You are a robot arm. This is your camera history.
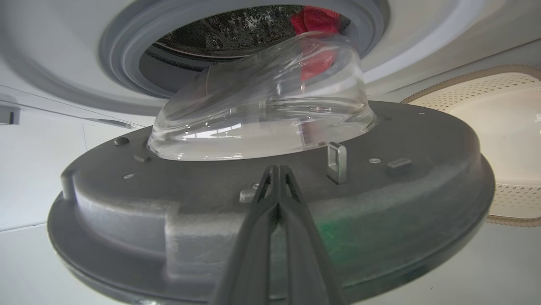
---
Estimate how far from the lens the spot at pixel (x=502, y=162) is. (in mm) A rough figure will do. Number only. 352
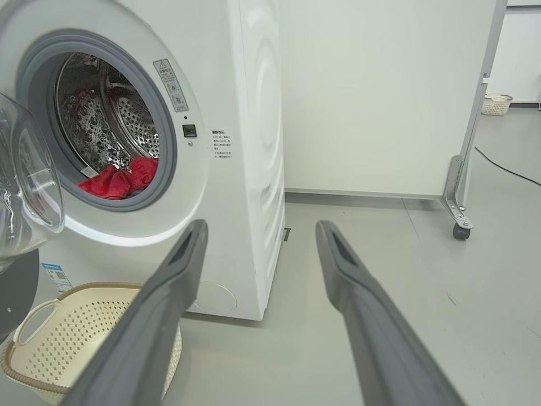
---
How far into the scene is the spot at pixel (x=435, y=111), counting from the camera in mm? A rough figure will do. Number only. 899
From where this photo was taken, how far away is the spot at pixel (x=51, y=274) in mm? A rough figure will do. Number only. 668
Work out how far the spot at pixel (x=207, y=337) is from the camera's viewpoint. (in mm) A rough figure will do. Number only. 605
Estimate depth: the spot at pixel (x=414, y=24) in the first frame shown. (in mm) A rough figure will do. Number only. 201
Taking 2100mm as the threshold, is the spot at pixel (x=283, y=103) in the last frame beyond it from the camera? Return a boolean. false
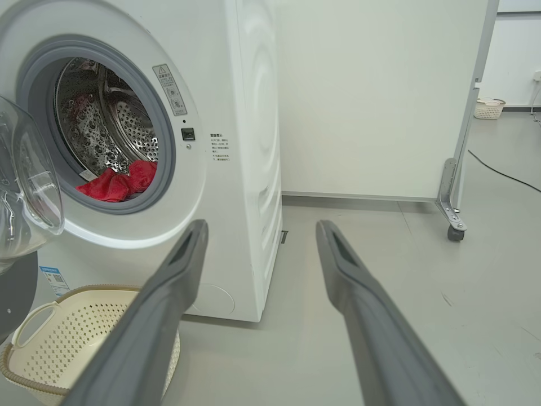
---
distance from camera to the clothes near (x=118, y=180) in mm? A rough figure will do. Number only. 620
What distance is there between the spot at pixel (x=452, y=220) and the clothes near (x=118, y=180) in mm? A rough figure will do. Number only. 973
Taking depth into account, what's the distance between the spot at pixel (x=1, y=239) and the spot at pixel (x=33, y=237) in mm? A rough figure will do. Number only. 37
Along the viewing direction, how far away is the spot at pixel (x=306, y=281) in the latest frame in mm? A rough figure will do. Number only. 763
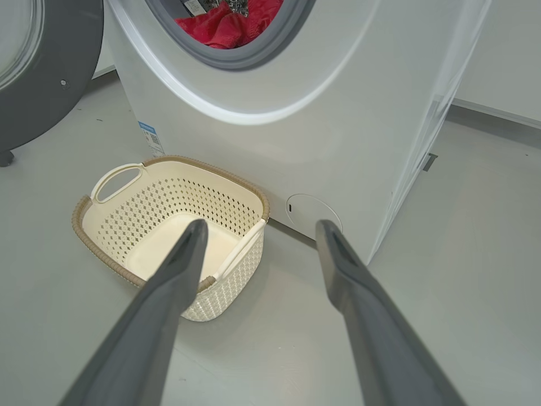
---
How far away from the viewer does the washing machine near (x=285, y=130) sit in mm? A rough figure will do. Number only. 410
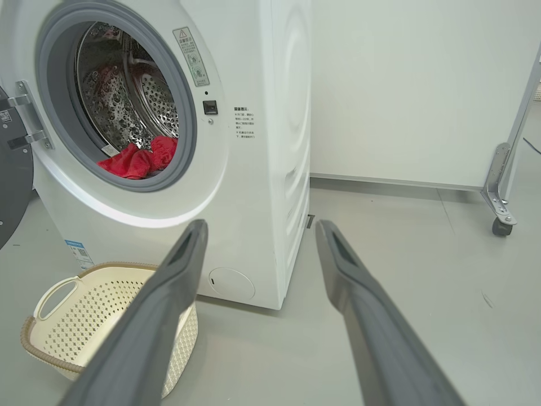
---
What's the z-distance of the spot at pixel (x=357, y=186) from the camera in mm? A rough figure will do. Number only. 1131
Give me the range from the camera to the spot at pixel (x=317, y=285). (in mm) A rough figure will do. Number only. 687
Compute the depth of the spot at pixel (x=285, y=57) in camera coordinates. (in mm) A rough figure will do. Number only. 463
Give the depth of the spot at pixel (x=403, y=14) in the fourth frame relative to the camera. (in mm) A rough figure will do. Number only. 267
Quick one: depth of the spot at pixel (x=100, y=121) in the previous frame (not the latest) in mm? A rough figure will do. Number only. 995
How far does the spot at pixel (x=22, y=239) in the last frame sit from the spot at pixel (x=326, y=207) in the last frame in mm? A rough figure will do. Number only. 1139
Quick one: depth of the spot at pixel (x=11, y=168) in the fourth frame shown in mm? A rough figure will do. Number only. 767
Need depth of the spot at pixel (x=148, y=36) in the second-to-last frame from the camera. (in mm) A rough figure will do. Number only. 478
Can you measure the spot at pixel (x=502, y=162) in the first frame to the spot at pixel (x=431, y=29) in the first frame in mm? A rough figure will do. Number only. 319
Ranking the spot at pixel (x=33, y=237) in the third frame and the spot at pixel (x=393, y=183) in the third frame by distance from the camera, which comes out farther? spot at pixel (x=393, y=183) in the third frame
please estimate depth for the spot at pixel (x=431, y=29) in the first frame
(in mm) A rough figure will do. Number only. 204
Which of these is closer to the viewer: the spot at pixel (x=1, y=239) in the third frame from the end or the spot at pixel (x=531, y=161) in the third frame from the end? spot at pixel (x=1, y=239) in the third frame from the end
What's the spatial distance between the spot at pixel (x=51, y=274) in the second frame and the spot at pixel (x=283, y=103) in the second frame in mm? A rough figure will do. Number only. 853
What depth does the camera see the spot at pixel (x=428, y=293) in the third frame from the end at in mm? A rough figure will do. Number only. 698
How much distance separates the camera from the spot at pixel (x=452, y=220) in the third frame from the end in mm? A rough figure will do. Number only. 905
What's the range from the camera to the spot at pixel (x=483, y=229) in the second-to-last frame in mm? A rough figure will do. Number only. 561
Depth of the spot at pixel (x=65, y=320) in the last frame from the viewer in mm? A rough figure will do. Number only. 514
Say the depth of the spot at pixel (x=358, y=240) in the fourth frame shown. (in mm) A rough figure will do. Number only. 458
